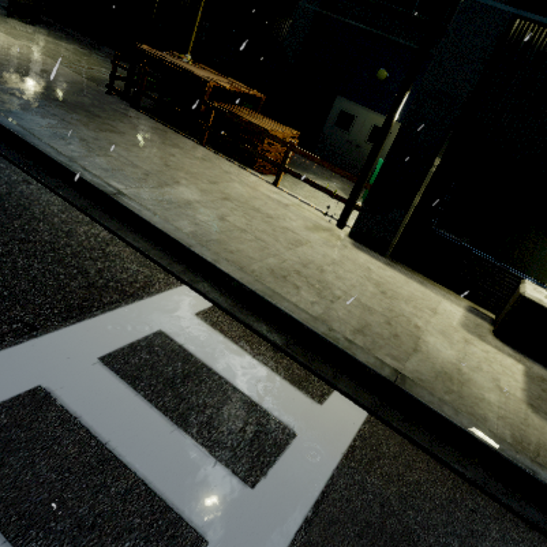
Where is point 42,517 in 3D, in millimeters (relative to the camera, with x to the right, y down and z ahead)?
(-1463, 1553, 2899)

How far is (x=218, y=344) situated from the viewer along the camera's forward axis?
508 cm

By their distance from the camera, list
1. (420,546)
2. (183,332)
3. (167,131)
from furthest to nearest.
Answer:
(167,131) > (183,332) > (420,546)

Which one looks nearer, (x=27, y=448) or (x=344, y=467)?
(x=27, y=448)

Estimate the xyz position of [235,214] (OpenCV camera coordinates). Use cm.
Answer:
(-70, -110, 818)

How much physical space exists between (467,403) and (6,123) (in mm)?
8674

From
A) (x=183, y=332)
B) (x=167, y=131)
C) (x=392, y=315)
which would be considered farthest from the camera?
(x=167, y=131)

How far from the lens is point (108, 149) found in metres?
8.75

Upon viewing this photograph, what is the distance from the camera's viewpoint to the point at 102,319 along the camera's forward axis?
4729 millimetres

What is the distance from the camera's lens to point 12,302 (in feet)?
14.7

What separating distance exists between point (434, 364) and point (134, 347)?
3934 millimetres

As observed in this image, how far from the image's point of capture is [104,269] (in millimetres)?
5553

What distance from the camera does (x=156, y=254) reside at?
20.4 feet

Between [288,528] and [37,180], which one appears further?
[37,180]

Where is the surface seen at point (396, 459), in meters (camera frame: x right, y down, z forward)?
(1.27, 1.90, 4.50)

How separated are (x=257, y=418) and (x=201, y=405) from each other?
1.83 feet

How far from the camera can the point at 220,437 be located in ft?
12.9

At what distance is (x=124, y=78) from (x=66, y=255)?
9.91m

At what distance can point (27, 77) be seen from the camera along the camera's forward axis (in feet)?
37.2

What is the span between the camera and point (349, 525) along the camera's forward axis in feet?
11.9

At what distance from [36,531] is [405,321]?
17.9 ft

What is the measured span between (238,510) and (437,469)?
7.63ft

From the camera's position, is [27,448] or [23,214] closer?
[27,448]
